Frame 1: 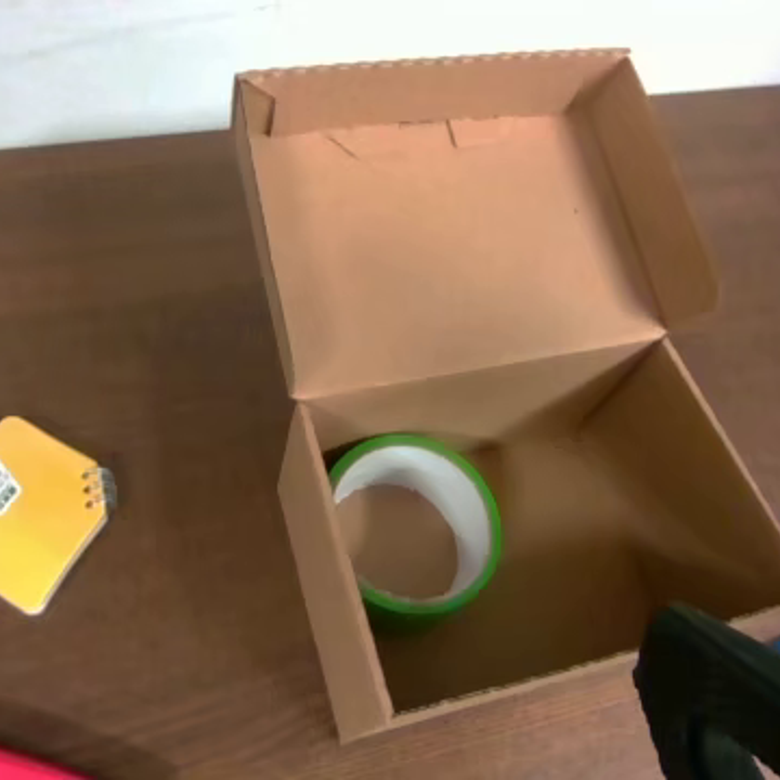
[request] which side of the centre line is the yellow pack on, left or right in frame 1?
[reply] Left.
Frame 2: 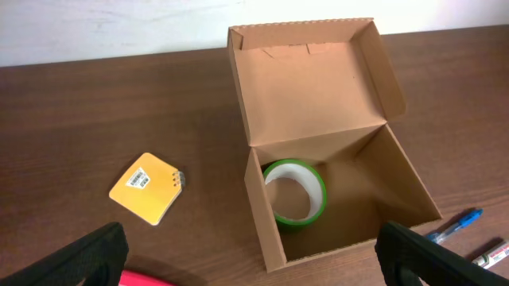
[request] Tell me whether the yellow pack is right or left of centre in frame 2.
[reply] Left.
